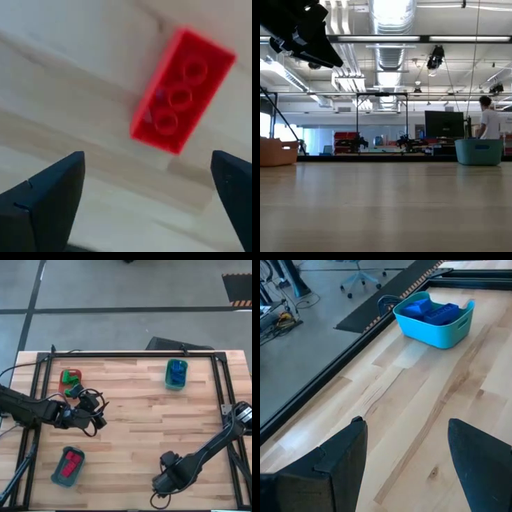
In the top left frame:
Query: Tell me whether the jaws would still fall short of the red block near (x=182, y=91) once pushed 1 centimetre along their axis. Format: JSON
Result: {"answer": true}
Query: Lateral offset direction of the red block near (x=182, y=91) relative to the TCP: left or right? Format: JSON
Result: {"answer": "right"}
